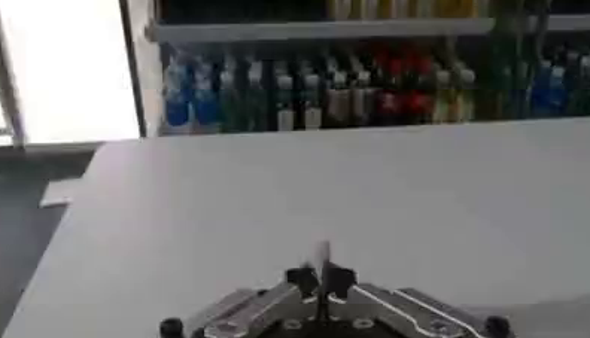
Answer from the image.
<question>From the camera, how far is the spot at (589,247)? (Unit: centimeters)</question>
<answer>37.1 centimeters</answer>
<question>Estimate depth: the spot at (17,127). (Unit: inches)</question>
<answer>73.9 inches</answer>
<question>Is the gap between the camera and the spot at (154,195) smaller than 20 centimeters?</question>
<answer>no</answer>
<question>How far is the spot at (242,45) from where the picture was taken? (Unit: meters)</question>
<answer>1.395 meters</answer>
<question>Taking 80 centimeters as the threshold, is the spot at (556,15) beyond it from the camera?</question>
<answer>yes</answer>
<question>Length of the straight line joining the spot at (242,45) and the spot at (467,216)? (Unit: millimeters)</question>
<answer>1103 millimeters</answer>
